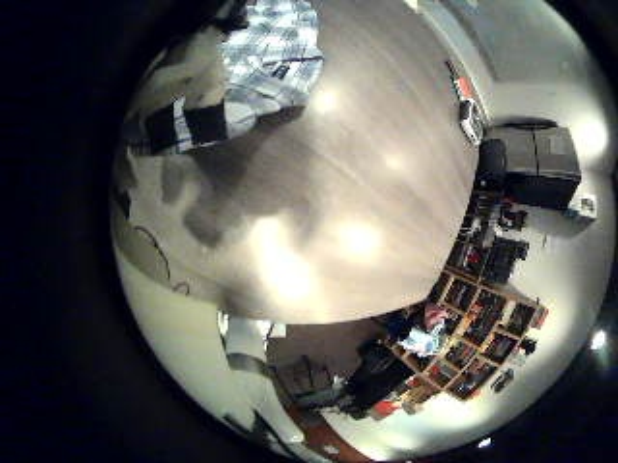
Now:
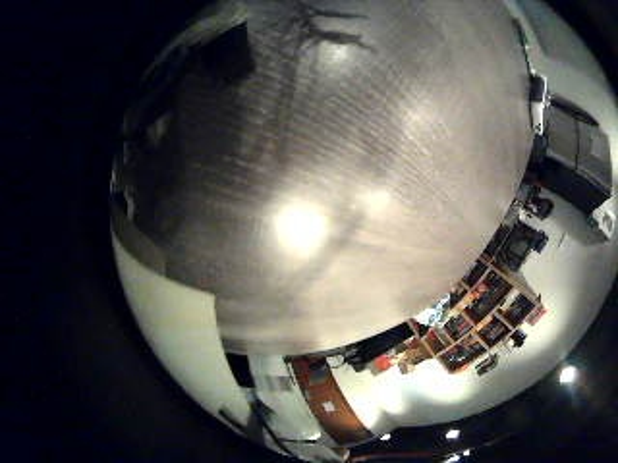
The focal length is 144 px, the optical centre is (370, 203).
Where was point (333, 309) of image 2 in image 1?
[325, 226]
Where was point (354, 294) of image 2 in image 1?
[340, 213]
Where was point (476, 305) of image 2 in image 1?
[474, 328]
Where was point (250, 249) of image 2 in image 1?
[300, 157]
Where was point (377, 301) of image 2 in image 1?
[356, 237]
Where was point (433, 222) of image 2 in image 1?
[382, 176]
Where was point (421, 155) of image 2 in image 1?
[368, 139]
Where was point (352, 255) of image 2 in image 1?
[340, 177]
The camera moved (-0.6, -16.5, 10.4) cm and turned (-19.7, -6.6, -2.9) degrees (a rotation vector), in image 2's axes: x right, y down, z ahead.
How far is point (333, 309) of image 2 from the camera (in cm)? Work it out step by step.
Same point in image 1: (325, 226)
Lens distortion: too large to triangulate
Depth by eye ≈ 13.5 cm
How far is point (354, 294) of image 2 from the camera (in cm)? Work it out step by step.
Same point in image 1: (340, 213)
Lens distortion: too large to triangulate
Depth by eye ≈ 13.7 cm
